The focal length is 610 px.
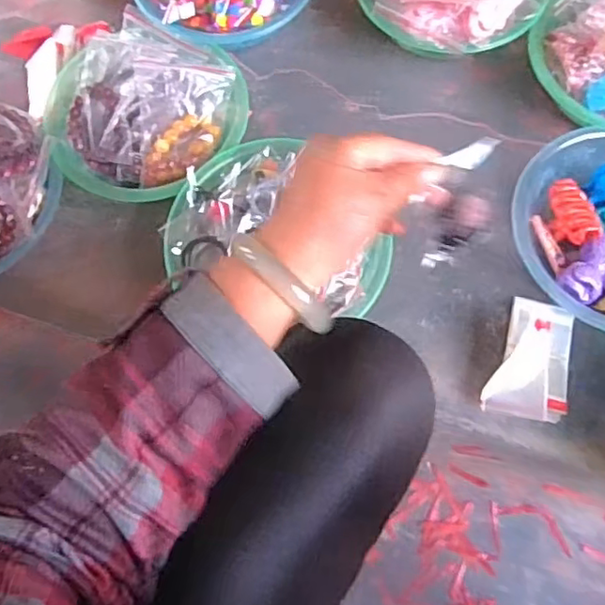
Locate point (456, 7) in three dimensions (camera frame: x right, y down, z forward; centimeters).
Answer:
(18.1, -35.0, 69.7)

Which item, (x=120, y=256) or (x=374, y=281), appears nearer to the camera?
(x=374, y=281)

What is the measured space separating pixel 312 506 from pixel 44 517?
0.167m

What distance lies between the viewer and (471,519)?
0.800 metres

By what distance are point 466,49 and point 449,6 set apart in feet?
0.178

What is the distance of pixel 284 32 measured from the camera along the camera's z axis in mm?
801

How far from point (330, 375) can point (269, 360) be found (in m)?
0.091

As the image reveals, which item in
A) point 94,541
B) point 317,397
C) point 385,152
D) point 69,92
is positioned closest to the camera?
point 94,541

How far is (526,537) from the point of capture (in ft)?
2.584

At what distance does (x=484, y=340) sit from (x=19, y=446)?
19.82 inches

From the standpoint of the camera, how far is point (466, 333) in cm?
68.5

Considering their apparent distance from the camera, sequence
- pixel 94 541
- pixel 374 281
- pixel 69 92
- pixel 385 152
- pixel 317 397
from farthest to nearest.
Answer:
pixel 69 92, pixel 374 281, pixel 317 397, pixel 385 152, pixel 94 541

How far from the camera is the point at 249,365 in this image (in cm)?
32.3

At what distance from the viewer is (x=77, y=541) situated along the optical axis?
0.311 metres

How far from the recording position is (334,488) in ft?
1.326

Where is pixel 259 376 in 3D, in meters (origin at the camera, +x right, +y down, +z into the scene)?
(-0.024, 0.039, 0.331)

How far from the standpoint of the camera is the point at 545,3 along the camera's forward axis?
0.728 m

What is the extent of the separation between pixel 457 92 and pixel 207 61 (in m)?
0.324

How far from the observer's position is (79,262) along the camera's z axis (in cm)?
75.6

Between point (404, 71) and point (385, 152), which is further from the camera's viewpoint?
point (404, 71)

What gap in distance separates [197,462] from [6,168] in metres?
0.461

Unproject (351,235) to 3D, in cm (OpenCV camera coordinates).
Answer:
(2.7, -3.8, 33.6)

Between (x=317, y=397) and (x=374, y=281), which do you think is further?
(x=374, y=281)
